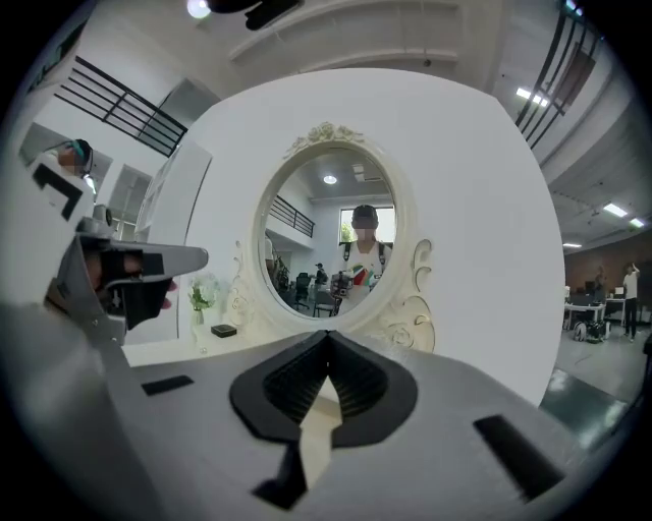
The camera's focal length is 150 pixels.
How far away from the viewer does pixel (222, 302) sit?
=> 53.0 centimeters.
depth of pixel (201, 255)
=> 14.9 centimeters.
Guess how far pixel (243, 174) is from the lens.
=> 61.4 centimeters.
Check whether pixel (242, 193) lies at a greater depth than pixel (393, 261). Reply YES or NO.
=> YES.
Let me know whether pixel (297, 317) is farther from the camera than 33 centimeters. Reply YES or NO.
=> YES.
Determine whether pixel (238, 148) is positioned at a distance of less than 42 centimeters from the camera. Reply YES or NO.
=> NO.
